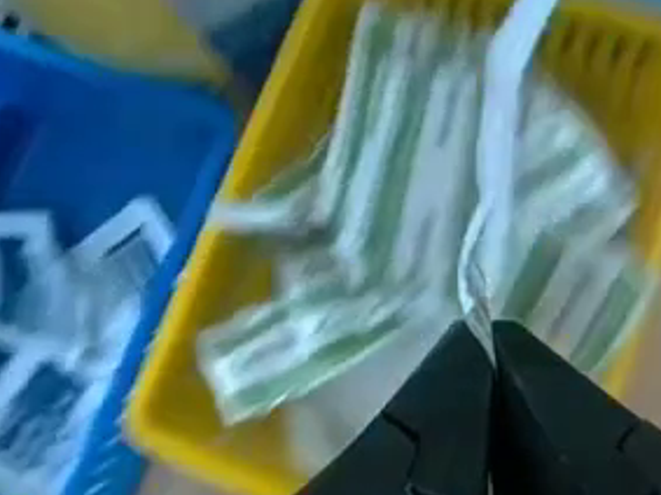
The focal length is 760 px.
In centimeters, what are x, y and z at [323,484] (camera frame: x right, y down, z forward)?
(0.0, 2.0, 6.4)

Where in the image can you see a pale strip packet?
(508, 89)

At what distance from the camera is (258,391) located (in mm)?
194

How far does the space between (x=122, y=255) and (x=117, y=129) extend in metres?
0.043

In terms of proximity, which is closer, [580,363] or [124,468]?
[580,363]

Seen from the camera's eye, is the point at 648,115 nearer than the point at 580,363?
No

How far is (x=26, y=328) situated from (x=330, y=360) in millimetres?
126

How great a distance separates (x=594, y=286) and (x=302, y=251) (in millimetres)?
77

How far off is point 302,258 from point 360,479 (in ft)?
0.461

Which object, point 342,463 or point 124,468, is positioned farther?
point 124,468

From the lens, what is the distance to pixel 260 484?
0.190 m

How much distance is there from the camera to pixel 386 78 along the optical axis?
0.702 ft

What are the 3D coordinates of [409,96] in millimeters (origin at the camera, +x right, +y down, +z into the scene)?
(23, -42, 210)

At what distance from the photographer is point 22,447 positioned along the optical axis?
0.258m

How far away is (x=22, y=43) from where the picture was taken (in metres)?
0.232

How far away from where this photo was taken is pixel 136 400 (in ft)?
0.663

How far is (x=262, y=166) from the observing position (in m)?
0.211

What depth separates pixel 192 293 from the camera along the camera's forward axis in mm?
205
